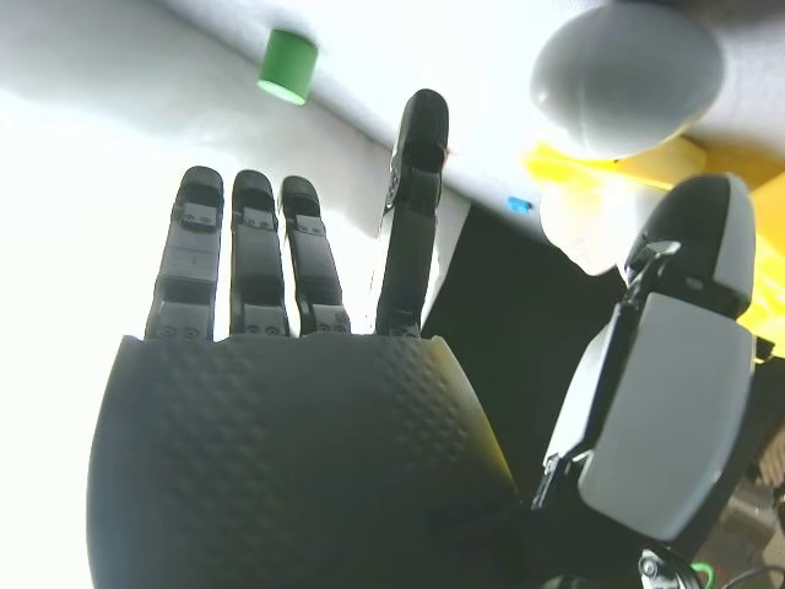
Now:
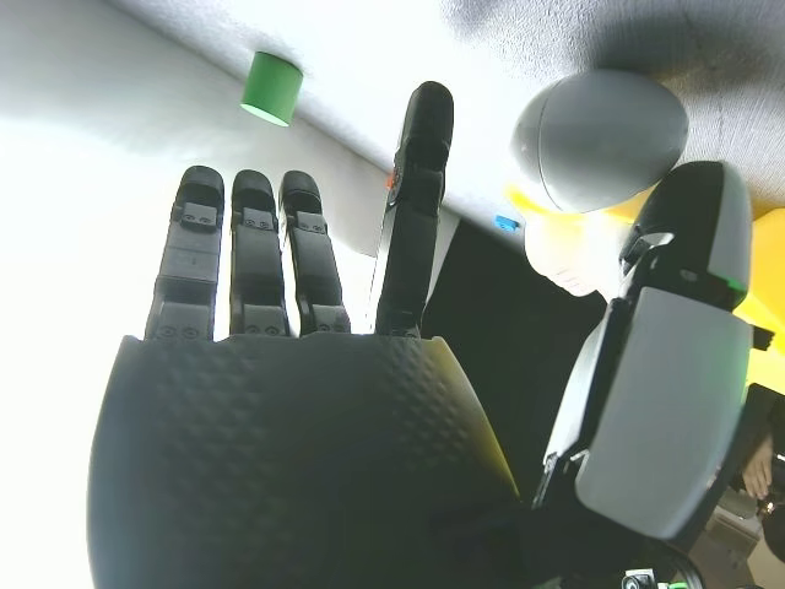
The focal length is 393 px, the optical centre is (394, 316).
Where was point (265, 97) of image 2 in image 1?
[281, 74]
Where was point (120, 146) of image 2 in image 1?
[139, 129]
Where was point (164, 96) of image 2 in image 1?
[181, 79]
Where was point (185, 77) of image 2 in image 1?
[201, 60]
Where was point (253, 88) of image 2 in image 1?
[270, 65]
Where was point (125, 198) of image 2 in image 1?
[144, 181]
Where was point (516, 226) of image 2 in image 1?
[529, 207]
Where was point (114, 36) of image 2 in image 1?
[131, 19]
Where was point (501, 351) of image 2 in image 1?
[514, 337]
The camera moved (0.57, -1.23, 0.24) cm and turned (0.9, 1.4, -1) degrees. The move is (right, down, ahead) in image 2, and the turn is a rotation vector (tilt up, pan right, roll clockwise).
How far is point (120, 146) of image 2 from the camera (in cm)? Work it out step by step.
Match in image 1: (139, 129)
Lens distortion: too large to triangulate
Depth by eye ≈ 25.1 cm
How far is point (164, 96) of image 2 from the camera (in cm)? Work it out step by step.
Match in image 1: (181, 79)
Lens distortion: too large to triangulate
Depth by eye ≈ 25.8 cm
